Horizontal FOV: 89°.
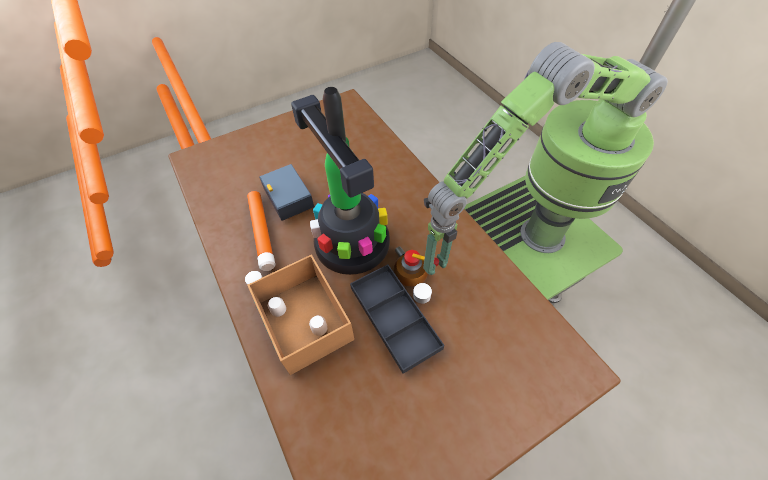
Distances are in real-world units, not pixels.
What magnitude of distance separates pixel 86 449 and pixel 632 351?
2649mm

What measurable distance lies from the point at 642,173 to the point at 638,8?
89.5 cm

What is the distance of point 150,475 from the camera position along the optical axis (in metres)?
1.730

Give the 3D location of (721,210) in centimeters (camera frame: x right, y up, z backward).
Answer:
(176.6, 15.4, -206.9)

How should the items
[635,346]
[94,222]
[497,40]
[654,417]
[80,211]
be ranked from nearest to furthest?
[94,222] → [654,417] → [635,346] → [80,211] → [497,40]

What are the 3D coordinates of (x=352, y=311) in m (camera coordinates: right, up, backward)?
(-0.105, -0.238, -1.316)

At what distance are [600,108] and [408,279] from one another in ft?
2.645

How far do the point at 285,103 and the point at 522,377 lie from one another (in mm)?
2843

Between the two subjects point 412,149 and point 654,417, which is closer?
point 654,417

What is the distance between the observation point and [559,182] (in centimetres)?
134.6

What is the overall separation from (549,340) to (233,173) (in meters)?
1.388

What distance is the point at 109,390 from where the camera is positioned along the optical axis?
6.370 feet

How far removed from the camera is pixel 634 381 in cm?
192.7

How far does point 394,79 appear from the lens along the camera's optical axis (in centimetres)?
341.5

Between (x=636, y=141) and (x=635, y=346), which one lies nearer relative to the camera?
(x=636, y=141)

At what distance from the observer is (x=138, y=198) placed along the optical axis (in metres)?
2.667

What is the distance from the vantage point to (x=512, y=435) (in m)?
1.094

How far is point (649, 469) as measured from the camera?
5.621ft

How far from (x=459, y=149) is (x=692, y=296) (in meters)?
1.667

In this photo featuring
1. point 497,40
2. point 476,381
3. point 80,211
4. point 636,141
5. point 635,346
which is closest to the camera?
point 476,381

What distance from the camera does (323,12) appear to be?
2966mm

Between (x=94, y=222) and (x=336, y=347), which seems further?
(x=94, y=222)

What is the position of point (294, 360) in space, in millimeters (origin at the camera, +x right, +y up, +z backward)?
(-257, -346, -1135)
